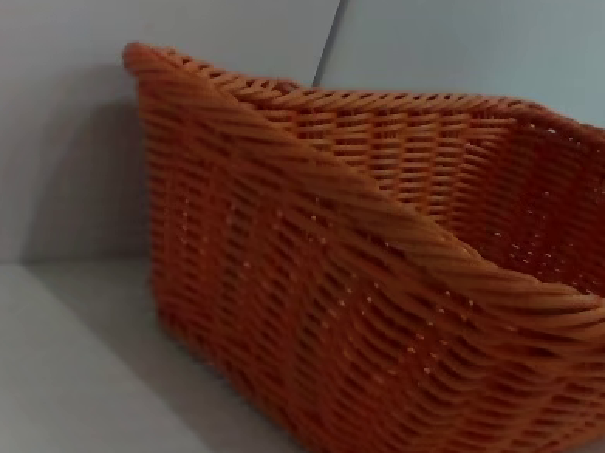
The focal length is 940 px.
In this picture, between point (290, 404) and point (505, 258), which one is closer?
point (290, 404)

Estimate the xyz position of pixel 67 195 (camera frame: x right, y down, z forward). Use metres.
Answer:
(-0.093, -0.012, 0.372)

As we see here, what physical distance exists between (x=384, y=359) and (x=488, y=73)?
1.022ft

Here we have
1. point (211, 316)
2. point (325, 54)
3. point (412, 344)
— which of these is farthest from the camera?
point (325, 54)

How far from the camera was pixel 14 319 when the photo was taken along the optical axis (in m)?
0.33

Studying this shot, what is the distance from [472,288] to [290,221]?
6.6 centimetres

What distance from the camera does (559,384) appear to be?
254mm

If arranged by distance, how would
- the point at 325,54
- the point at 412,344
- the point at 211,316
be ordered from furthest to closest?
the point at 325,54
the point at 211,316
the point at 412,344

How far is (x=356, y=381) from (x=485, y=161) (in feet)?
0.87

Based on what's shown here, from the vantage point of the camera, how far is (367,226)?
0.25 meters

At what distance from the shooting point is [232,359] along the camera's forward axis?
0.32 m

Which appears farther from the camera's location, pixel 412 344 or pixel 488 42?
pixel 488 42

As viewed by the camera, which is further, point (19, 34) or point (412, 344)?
point (19, 34)

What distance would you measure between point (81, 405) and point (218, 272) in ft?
0.20

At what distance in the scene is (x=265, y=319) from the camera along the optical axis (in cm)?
29.7

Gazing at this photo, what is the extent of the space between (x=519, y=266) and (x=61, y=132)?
269mm

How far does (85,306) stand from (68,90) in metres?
0.08

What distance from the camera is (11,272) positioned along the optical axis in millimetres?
356

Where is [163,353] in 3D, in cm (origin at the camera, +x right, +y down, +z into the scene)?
(-5.0, 4.5, 33.4)

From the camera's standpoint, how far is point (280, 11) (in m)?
0.41

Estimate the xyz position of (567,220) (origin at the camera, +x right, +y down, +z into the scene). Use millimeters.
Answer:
(139, -3, 501)

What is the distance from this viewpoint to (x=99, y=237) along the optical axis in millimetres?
391

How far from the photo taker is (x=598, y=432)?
0.34 m
